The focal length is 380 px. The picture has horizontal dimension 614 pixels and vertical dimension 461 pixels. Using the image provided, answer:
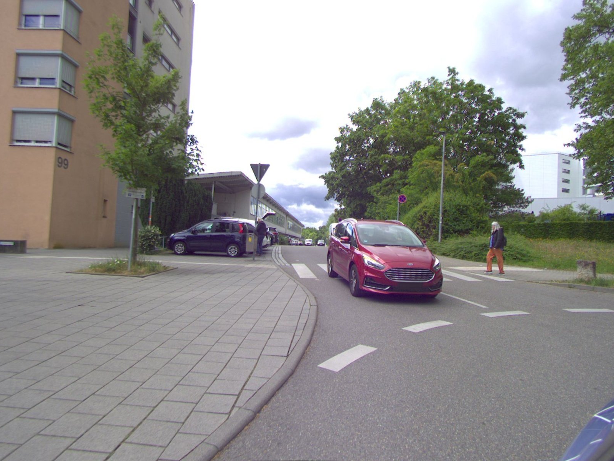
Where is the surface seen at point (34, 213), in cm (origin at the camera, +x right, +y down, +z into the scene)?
(-1283, -77, 1769)

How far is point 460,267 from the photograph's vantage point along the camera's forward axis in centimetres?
1366

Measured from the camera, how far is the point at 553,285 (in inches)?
396

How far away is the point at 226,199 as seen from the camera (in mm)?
52717

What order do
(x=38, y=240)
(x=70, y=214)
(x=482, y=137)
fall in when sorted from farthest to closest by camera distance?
(x=482, y=137)
(x=70, y=214)
(x=38, y=240)

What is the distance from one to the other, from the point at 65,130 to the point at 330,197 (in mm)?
28805

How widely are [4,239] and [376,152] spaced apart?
31120 millimetres

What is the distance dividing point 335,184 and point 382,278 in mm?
34031

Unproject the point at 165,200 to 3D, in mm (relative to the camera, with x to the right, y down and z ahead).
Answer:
(-6717, -1377, 17887)

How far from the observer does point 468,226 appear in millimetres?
20512

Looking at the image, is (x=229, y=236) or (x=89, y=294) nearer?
(x=89, y=294)

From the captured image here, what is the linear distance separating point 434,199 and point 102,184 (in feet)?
62.5

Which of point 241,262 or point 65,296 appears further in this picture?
point 241,262

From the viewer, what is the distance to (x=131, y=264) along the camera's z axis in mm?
9780

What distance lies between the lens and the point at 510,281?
10.9m

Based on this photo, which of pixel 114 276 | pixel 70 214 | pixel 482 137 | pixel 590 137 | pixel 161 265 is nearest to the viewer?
pixel 114 276

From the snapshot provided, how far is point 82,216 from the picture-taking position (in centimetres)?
1998

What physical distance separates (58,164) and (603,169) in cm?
3022

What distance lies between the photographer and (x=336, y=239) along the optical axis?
34.1 feet

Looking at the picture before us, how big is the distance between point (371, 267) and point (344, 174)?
34313 millimetres

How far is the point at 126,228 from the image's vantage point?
24.5m

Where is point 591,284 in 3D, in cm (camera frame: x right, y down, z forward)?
(736, 134, 1001)

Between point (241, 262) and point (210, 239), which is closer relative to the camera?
point (241, 262)
